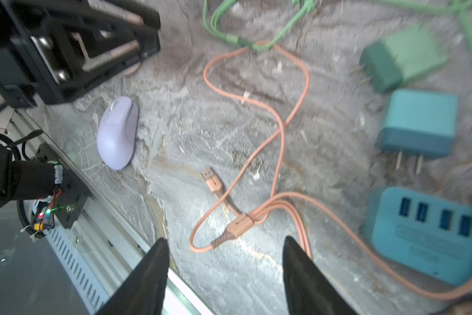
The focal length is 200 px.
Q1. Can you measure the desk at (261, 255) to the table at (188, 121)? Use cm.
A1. Looks like 18.3 cm.

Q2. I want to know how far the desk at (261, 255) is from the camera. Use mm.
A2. Looks like 210 mm.

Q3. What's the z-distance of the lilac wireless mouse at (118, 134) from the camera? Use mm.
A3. Its depth is about 296 mm.

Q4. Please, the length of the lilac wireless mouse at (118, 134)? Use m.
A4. I'd put the lilac wireless mouse at (118, 134) at 0.112 m.

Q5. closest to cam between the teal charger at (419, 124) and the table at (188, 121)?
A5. The teal charger is closer to the camera.

